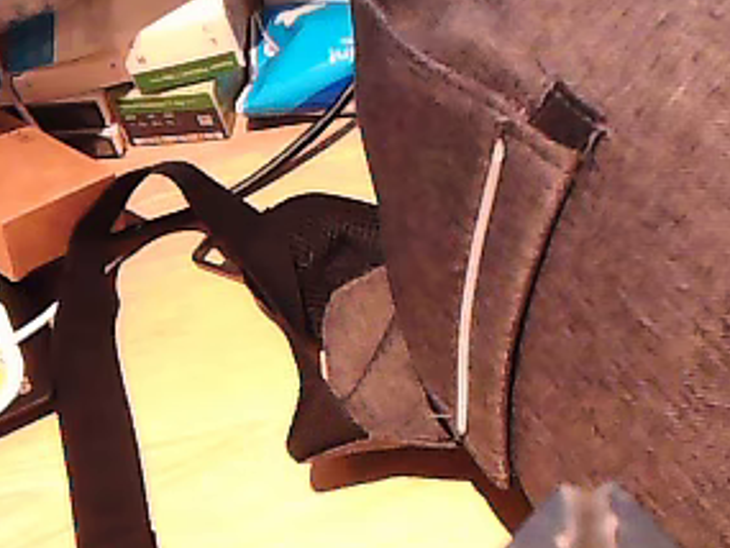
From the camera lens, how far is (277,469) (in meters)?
0.40

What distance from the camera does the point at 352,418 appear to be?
0.38 meters

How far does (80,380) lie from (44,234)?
0.07 meters

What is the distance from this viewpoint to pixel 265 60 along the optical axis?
0.57m

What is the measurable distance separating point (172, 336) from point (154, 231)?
67mm

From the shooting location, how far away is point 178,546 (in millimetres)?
384

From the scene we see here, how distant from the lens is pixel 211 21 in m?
0.54

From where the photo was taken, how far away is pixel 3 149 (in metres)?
0.50

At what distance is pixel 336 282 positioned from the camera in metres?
0.45

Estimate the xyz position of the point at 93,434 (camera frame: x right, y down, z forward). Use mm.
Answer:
(-93, 56, 425)

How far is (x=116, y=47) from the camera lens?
1.776ft

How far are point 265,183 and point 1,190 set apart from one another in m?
0.11

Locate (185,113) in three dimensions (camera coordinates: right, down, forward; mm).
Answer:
(-82, -75, 562)

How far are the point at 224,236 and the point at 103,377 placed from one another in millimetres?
78

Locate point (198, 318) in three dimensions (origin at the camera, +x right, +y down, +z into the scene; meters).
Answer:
(-0.063, 0.017, 0.460)

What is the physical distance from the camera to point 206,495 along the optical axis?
396mm

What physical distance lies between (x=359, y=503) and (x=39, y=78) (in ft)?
0.89
